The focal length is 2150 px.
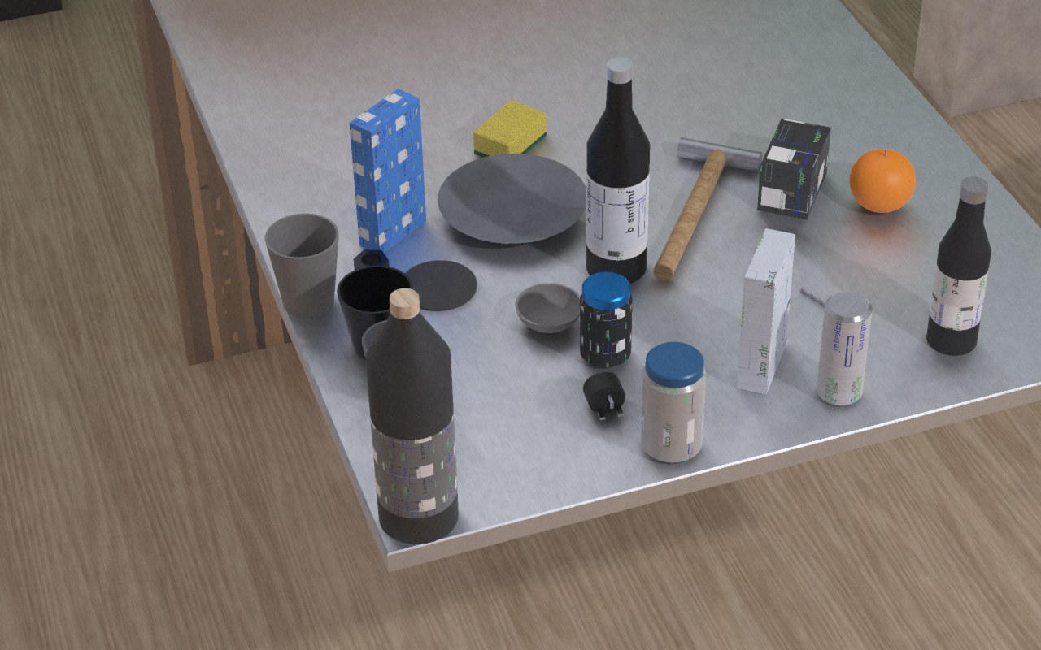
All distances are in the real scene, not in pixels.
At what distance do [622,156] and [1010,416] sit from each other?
4.752ft

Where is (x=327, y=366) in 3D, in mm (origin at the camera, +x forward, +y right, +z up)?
(2557, -230, -49)

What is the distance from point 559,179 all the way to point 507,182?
0.232 feet

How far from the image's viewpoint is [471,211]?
277.8cm

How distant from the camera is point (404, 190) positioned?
8.863ft

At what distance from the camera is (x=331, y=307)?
2.638 m

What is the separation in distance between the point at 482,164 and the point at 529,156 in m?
0.063

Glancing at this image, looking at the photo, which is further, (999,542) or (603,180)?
(999,542)

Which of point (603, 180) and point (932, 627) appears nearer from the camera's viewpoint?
point (603, 180)

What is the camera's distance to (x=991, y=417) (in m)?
3.738

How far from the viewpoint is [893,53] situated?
181.88 inches

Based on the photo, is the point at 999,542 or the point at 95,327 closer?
the point at 999,542

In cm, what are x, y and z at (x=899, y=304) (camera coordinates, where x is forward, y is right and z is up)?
(262.8, 46.3, 2.5)

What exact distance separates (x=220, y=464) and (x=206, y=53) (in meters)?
0.870

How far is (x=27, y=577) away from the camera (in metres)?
3.484

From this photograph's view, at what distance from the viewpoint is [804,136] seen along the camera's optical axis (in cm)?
277.5

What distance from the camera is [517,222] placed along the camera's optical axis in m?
2.759
